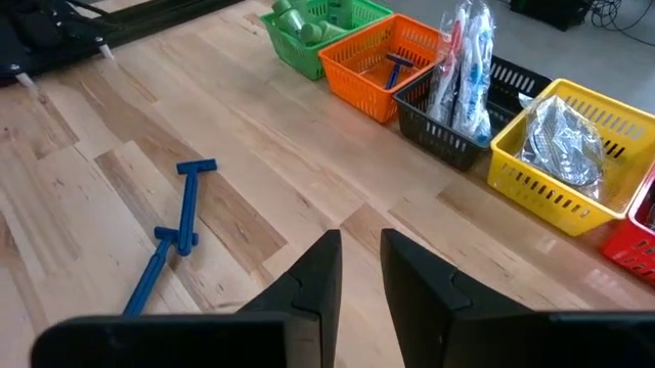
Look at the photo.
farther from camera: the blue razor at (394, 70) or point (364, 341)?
I think the blue razor at (394, 70).
